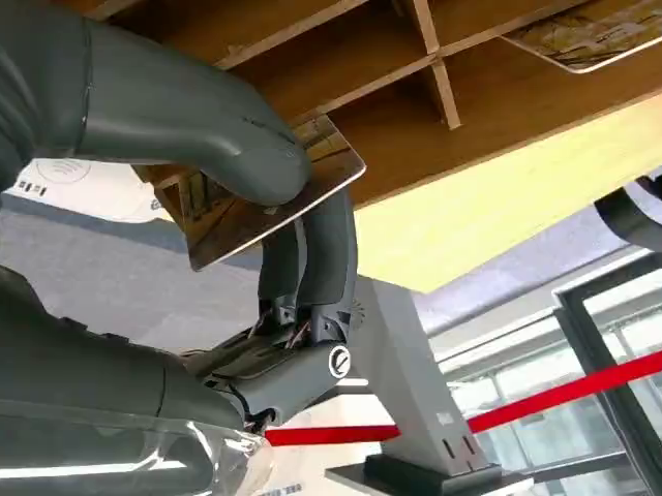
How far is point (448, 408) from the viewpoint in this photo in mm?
1150

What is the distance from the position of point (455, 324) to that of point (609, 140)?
2.638 meters

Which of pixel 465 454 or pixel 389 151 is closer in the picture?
pixel 389 151

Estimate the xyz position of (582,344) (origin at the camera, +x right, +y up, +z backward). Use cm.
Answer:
(149.1, -57.6, -273.6)

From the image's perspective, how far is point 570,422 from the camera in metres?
2.758

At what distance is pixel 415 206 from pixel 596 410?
9.394 ft

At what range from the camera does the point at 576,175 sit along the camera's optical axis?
45.2 cm

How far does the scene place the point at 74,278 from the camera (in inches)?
64.80

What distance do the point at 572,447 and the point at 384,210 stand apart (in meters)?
2.937

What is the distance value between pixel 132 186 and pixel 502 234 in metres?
0.406

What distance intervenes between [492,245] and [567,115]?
40.9 cm

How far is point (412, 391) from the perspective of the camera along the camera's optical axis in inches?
43.12

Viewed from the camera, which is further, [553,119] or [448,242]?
[448,242]

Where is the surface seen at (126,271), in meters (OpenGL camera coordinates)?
(-0.790, -0.090, -1.680)

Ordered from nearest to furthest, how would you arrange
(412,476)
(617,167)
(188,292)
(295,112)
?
(295,112) < (617,167) < (412,476) < (188,292)

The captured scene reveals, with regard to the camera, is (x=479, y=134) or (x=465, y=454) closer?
(x=479, y=134)

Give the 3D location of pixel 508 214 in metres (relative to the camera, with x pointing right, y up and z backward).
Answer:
(0.187, 0.036, -0.487)

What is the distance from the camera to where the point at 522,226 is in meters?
0.521

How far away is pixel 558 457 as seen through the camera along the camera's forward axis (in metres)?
2.742

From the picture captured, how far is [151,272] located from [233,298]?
0.426 m

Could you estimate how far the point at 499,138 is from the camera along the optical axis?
0.514 feet

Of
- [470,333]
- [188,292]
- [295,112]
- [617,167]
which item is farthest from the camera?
[470,333]

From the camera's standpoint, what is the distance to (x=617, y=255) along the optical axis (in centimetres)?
252.7
